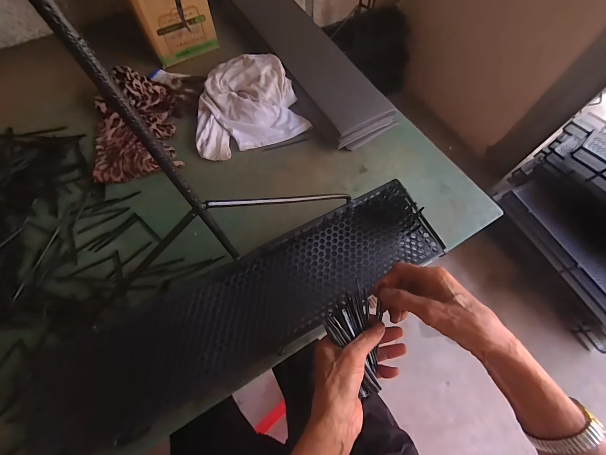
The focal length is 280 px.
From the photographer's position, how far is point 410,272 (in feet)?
1.117

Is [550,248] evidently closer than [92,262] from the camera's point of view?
No

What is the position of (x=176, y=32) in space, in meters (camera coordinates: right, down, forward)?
(-0.307, -0.471, 0.669)

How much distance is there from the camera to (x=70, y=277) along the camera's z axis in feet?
1.605

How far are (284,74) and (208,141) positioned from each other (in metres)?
0.241

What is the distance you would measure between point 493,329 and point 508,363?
3.4 centimetres

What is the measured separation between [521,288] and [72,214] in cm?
145.8

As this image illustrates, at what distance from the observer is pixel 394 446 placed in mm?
409

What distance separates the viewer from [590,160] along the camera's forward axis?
895mm

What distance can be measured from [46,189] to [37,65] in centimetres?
40.9

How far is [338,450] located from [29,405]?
44.9 centimetres

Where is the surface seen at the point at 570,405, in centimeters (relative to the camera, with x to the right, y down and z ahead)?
(25.8, 17.2, 26.7)

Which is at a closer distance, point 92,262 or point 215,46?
point 92,262

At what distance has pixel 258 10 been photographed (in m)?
0.782

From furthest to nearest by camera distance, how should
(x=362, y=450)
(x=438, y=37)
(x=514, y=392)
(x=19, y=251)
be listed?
(x=438, y=37) > (x=19, y=251) > (x=362, y=450) > (x=514, y=392)

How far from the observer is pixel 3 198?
0.532 m

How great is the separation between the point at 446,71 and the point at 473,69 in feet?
0.471

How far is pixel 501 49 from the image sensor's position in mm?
1069

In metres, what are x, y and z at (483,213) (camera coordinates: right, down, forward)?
(0.367, -0.030, 0.564)

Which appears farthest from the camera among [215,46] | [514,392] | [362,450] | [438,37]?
[438,37]

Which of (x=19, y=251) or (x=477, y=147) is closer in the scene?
(x=19, y=251)

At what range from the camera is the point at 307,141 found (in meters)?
0.621

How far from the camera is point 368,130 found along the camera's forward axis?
2.003ft
